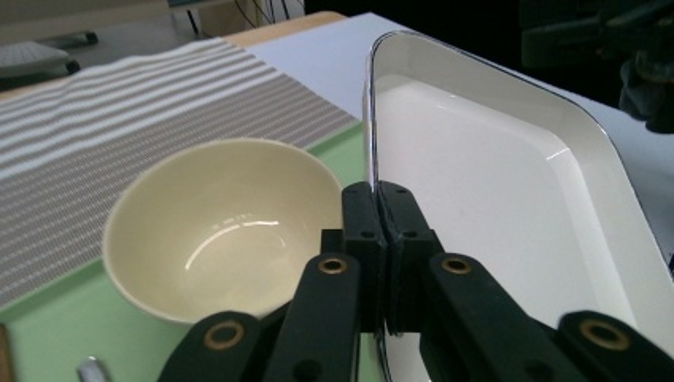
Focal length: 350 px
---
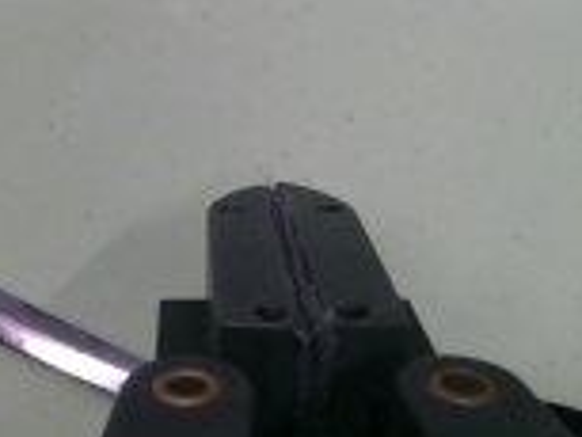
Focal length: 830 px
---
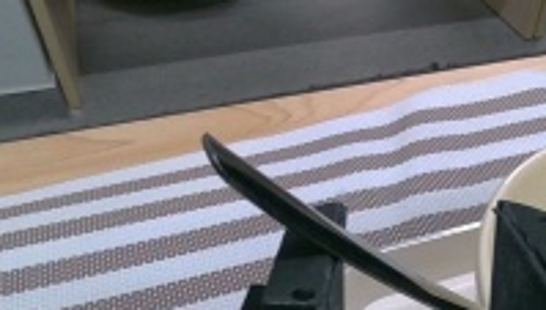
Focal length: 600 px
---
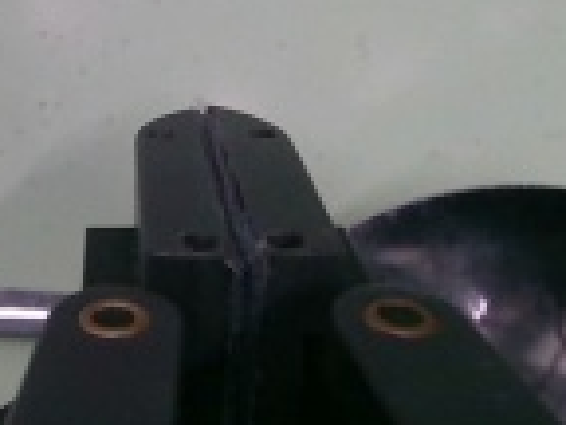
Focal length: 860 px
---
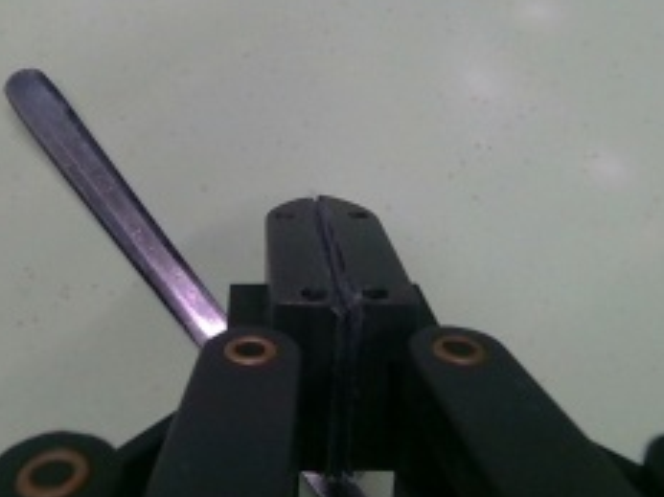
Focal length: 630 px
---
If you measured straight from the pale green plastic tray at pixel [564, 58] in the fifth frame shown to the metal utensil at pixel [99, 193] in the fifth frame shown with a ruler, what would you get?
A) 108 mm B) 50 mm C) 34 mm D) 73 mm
A

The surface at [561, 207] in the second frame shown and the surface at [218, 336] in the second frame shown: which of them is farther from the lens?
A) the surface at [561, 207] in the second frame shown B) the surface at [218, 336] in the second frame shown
A

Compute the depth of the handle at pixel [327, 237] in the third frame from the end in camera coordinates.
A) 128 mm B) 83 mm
B

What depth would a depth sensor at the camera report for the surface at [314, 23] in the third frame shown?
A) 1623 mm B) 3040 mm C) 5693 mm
A

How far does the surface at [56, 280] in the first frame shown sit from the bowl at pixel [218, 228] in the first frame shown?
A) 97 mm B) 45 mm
A

